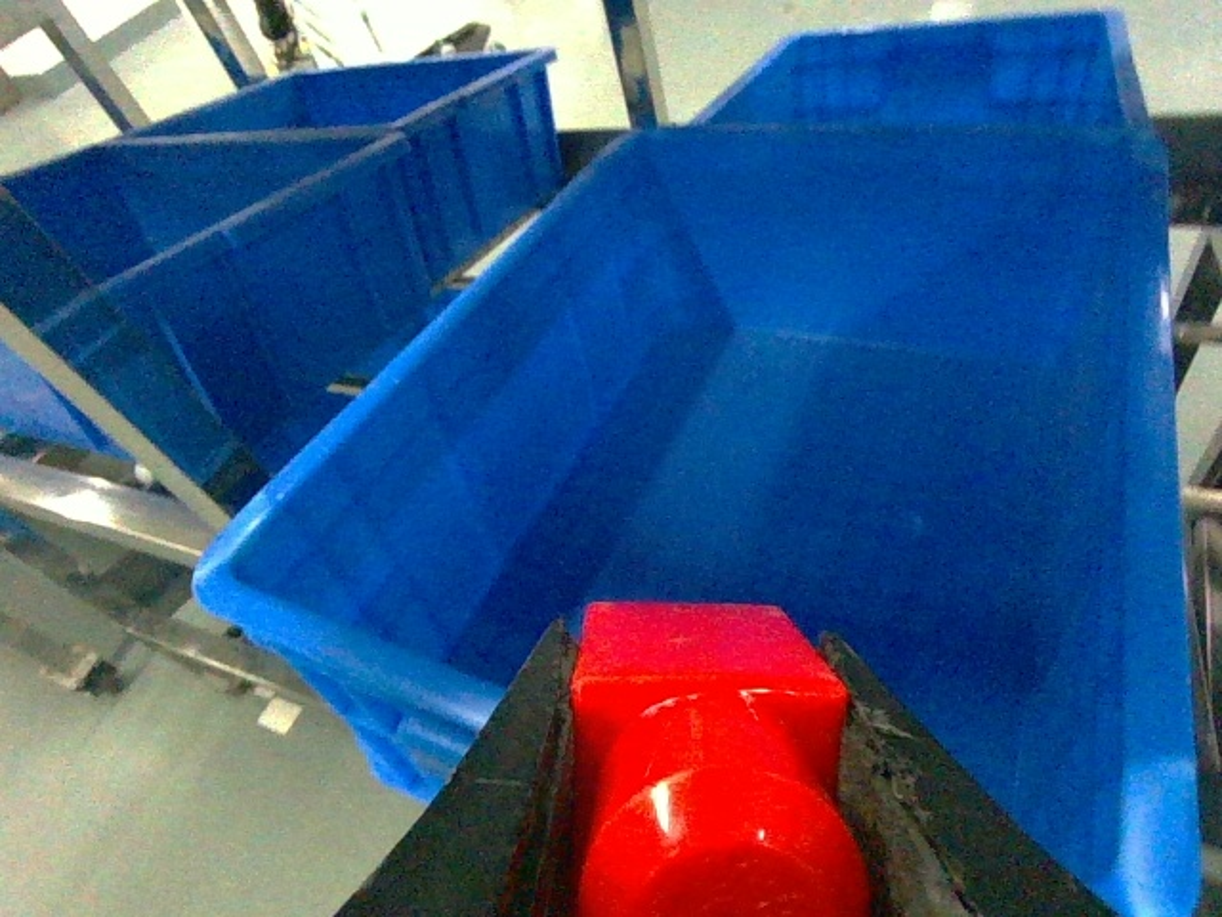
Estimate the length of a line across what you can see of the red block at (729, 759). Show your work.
Physical span ≈ 2.8 cm
Endpoints: (575, 759), (839, 759)
Span in pixels = 839 - 575 = 264 px
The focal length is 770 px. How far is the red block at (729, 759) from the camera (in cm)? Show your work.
Distance from the camera = focal length * physical span / span in pixels = 770 * 2.8 / 264 = 8.2 cm
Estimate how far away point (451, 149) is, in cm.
83.7
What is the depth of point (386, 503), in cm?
36.8
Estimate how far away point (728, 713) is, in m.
0.080
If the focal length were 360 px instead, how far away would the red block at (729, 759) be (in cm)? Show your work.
Distance from the camera = focal length * physical span / span in pixels = 360 * 2.8 / 264 = 3.8 cm
